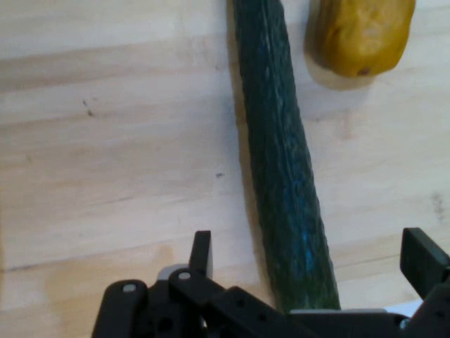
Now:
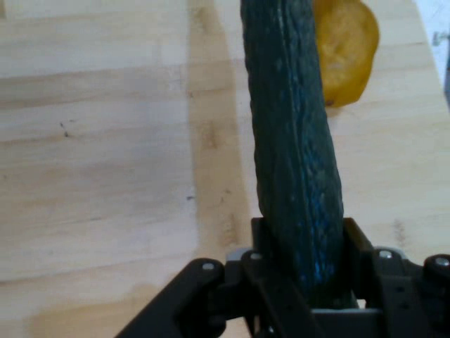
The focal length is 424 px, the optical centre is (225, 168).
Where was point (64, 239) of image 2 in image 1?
[93, 220]
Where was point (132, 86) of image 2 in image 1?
[155, 60]
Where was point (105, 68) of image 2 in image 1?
[126, 42]
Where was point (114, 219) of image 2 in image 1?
[143, 199]
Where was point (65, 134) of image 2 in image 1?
[89, 113]
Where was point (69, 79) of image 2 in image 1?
[90, 54]
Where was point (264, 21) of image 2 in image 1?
moved
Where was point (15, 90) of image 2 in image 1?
[34, 68]
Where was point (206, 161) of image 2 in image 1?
[234, 137]
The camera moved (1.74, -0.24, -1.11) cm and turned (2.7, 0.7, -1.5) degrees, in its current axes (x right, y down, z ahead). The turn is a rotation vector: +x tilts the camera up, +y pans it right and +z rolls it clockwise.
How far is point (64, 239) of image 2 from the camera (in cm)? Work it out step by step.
In image 1: (93, 220)
Lens distortion: small
With the camera's turn undone = (93, 220) rotated by (-2.7, -0.7, 1.5) degrees = (85, 237)
Shift in x = 85 - 64 = 21 px
Pixels from centre = 85 - 225 = -140 px
Depth = (focal length * move right - pixels from centre * move ahead) / shift = (424 * 1.74 - (-140) * (-1.11)) / 21 = (737.76 - 155.4) / 21 = 582.36 / 21 = 27.7 cm
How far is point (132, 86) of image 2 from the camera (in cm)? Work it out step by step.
In image 1: (155, 60)
Lens distortion: small
With the camera's turn undone = (155, 60) rotated by (-2.7, -0.7, 1.5) degrees = (153, 79)
Shift in x = 153 - 132 = 21 px
Pixels from centre = 153 - 225 = -72 px
Depth = (focal length * move right - pixels from centre * move ahead) / shift = (424 * 1.74 - (-72) * (-1.11)) / 21 = (737.76 - 79.92) / 21 = 657.84 / 21 = 31.3 cm
